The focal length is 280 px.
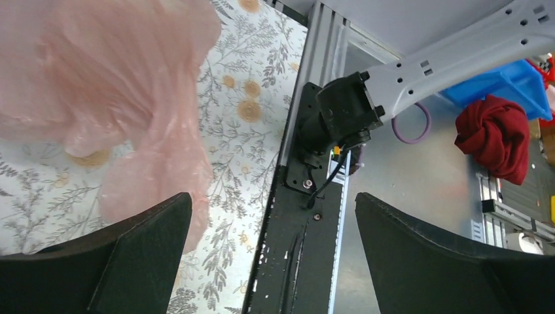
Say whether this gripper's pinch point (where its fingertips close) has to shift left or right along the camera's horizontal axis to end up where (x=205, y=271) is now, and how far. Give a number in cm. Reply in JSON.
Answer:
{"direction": "left", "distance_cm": 8.9}

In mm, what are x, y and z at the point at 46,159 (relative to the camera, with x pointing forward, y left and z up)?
(308, 257, 1)

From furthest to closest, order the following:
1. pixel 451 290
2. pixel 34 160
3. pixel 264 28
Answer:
pixel 264 28
pixel 34 160
pixel 451 290

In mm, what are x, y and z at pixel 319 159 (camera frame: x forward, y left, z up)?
(457, -66, 1)

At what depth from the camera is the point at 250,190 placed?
1.324 ft

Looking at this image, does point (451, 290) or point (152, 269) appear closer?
point (451, 290)

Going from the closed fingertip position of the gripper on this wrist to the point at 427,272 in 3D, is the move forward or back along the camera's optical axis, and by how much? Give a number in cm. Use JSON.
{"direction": "back", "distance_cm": 7.0}

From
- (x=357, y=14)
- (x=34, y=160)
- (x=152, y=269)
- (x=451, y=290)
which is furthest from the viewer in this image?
(x=357, y=14)

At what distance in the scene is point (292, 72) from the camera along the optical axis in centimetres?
50.2

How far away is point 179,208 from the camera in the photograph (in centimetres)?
13.0

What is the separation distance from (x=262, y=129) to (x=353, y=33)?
13.43 inches

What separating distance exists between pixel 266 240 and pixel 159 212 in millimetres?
296

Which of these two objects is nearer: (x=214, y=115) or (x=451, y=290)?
(x=451, y=290)

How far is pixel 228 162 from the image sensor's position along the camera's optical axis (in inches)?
15.80

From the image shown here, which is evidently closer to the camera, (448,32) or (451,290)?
(451,290)

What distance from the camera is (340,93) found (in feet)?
1.140

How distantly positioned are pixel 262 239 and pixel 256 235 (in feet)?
0.039

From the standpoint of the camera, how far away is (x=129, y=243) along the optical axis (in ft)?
0.286

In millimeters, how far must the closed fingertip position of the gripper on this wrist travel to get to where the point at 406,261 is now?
74

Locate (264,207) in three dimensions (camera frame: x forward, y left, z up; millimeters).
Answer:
(405, 21, -68)

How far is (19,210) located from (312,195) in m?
0.349

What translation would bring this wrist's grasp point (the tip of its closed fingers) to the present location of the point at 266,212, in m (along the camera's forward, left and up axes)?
(0.259, 0.016, -0.058)

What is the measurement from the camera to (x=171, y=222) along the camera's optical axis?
122mm

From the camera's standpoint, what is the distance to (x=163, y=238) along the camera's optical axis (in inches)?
4.42

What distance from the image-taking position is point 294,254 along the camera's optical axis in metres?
0.402

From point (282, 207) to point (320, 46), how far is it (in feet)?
1.090

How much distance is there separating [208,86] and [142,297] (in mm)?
367
